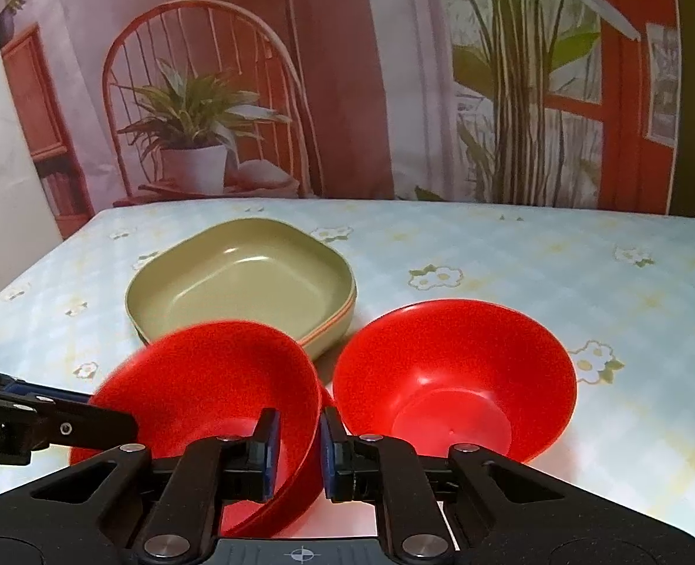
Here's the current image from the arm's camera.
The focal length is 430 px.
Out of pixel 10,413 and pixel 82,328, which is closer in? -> pixel 10,413
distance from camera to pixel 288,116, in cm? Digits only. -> 59.6
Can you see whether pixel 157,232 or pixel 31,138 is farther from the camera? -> pixel 31,138
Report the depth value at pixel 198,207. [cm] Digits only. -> 59.5
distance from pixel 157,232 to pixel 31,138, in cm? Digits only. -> 59.8
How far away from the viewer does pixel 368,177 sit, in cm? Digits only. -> 61.4
